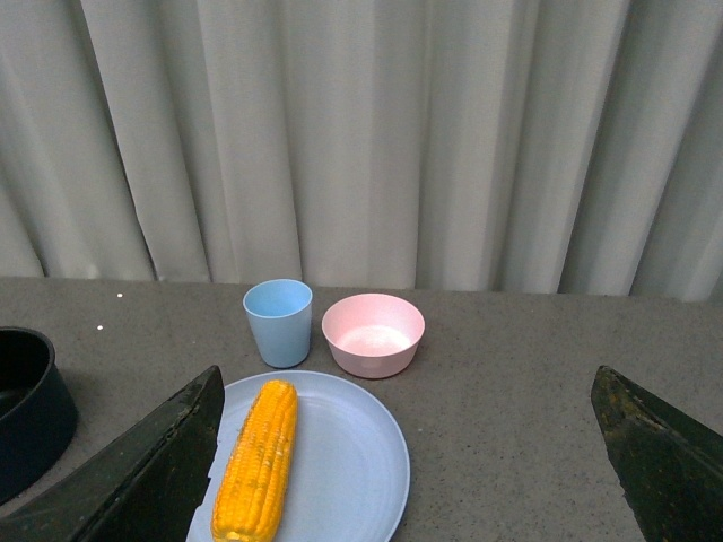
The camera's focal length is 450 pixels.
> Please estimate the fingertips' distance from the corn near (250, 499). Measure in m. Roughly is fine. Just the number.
0.28
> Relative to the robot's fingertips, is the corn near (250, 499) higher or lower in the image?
lower
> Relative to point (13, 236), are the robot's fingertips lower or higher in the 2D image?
lower
